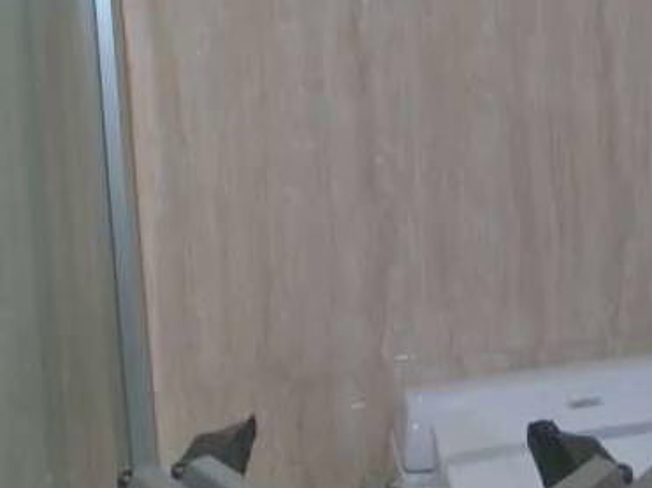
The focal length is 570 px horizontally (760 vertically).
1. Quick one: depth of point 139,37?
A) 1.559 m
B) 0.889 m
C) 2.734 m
B) 0.889 m
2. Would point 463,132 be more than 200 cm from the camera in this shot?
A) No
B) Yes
A) No
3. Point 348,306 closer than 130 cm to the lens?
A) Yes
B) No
A) Yes
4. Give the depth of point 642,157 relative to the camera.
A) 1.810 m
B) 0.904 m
B) 0.904 m
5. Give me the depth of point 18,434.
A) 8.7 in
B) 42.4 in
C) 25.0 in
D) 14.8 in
C) 25.0 in
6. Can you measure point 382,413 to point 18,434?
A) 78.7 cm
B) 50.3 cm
B) 50.3 cm
